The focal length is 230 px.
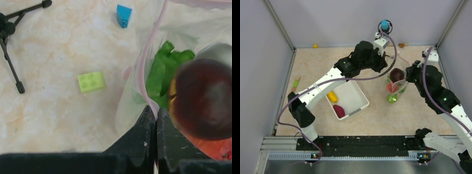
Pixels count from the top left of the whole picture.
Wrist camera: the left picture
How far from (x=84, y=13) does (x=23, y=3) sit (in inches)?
4.90

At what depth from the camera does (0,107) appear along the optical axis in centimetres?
44.9

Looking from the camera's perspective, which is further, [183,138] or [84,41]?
[84,41]

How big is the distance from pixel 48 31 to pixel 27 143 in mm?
221

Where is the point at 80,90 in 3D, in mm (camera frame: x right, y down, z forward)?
(-66, 6, 462)

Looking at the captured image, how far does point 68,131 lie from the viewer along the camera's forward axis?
441mm

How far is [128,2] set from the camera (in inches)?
20.46

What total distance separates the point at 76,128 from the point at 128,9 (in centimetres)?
25.8

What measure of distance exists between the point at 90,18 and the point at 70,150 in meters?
0.27

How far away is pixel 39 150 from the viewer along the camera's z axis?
1.414 ft

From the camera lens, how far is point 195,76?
0.18 metres

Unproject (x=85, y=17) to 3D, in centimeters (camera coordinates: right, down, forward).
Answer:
(-6.3, -14.7, 50.5)

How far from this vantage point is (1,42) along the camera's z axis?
0.43 metres

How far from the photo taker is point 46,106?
452 millimetres

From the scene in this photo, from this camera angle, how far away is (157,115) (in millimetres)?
124

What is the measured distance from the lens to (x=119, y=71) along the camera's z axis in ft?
1.56

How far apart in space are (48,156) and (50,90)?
1.438 ft

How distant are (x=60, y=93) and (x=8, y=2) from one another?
0.22 m

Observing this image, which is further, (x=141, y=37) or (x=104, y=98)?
(x=141, y=37)

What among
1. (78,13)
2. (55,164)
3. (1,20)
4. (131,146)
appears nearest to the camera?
(55,164)

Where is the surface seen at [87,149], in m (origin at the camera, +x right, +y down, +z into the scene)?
(-0.050, 0.114, 0.433)

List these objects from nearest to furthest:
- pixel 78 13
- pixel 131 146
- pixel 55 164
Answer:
pixel 55 164 < pixel 131 146 < pixel 78 13

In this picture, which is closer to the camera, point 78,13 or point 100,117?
point 100,117
